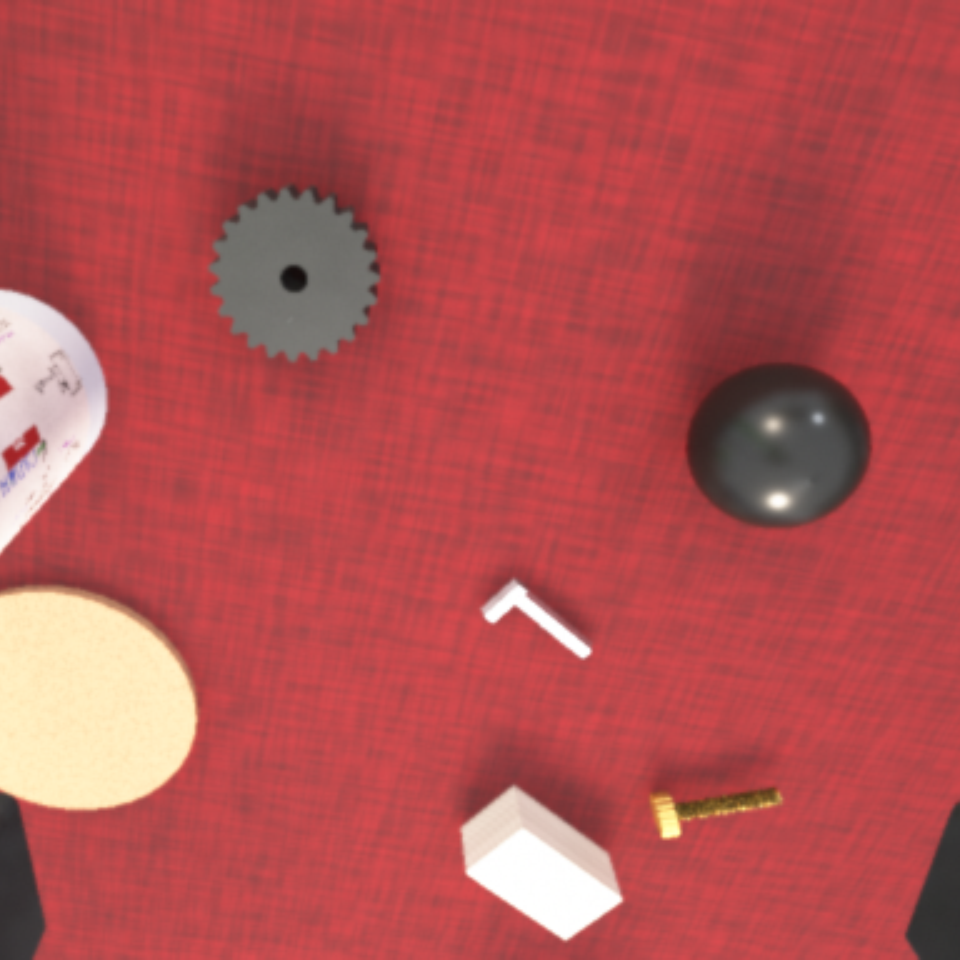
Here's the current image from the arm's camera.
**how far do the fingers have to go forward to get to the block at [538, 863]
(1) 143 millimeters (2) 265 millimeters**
1

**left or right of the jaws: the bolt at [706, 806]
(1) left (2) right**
2

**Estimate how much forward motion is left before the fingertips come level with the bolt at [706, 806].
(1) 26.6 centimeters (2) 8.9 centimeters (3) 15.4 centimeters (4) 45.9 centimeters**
3

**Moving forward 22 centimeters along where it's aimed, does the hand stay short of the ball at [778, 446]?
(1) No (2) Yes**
1

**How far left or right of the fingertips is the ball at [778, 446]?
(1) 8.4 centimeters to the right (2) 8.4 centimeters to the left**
1

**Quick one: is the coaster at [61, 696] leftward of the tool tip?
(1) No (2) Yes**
2

